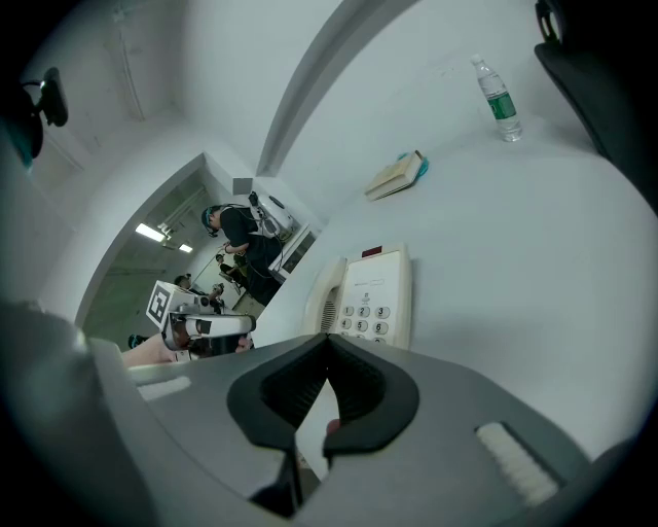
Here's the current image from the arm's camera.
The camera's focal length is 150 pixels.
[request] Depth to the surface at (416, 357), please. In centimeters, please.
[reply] 6.6 cm
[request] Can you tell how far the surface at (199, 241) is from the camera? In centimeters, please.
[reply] 409.7 cm
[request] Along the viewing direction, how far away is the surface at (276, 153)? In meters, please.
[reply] 1.233 m
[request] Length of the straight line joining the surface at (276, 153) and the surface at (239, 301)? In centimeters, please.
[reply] 438.1 cm
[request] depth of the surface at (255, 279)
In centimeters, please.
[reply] 133.5 cm
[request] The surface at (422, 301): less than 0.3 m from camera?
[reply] yes
